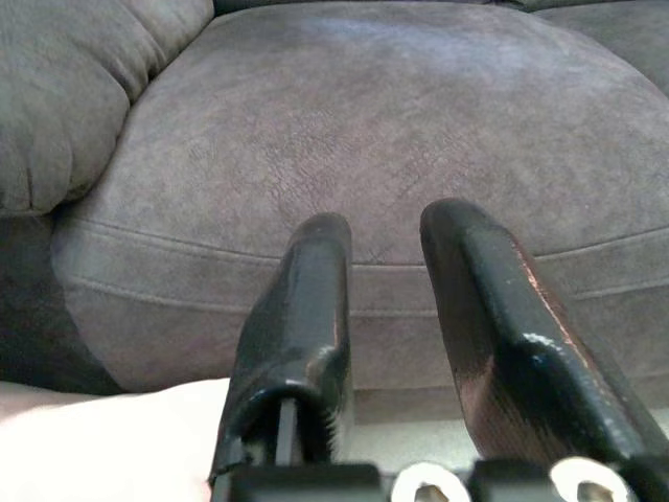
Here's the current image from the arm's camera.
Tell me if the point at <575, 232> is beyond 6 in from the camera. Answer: yes
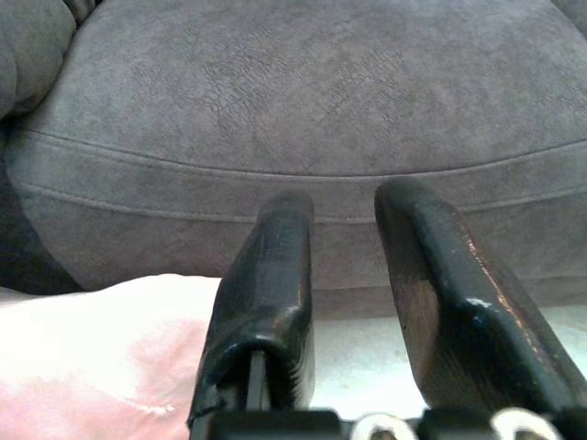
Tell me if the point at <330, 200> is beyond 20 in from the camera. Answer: no
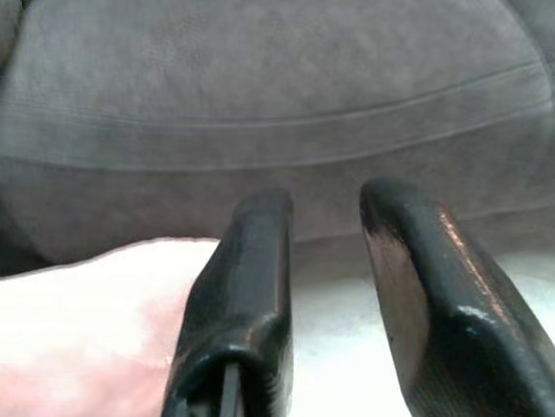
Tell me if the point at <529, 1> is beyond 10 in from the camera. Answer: yes
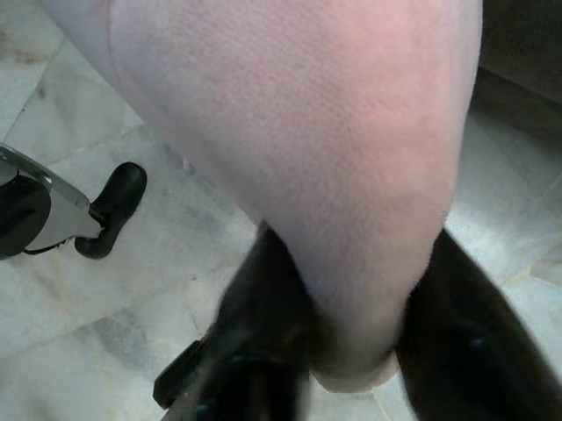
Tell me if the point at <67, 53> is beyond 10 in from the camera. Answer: yes
